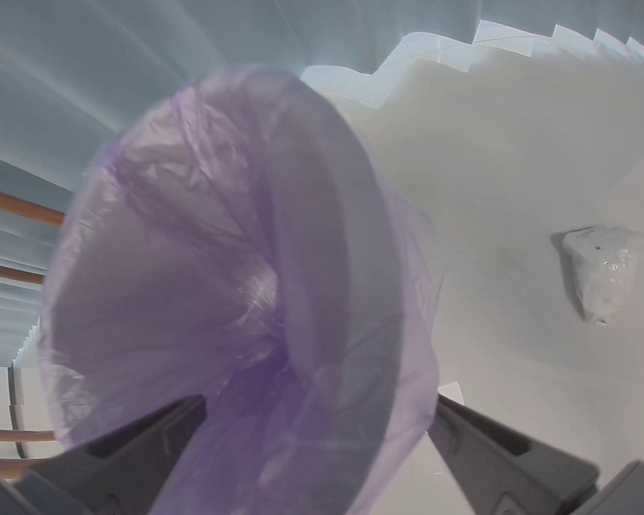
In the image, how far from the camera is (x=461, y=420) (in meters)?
0.059

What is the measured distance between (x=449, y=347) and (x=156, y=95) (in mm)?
551

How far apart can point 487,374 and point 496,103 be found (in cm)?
39.5

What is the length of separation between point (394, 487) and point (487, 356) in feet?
0.633

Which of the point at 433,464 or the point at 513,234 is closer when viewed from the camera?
the point at 433,464

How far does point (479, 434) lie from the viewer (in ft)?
0.165

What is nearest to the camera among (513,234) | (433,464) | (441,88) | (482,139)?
(433,464)

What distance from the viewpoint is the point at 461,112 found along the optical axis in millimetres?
308

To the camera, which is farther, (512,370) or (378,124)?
(378,124)

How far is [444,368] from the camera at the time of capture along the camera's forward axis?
0.229m

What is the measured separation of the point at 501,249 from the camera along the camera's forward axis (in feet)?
0.798

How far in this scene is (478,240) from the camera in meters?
0.255

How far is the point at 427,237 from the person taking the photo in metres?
0.272

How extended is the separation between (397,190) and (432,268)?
0.113 meters

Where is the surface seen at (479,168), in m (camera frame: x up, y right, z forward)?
(0.122, 0.210, 0.277)

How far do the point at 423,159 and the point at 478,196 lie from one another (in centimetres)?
8.9

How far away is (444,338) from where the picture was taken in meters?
0.238

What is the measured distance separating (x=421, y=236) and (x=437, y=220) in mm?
33

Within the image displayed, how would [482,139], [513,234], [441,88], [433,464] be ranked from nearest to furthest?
[433,464], [513,234], [482,139], [441,88]

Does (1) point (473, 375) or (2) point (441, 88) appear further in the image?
(2) point (441, 88)

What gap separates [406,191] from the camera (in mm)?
301

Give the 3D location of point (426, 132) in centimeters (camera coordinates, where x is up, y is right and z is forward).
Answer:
(18.7, 15.4, 31.6)

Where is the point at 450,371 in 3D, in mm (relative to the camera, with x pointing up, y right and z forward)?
(-123, 145, 226)
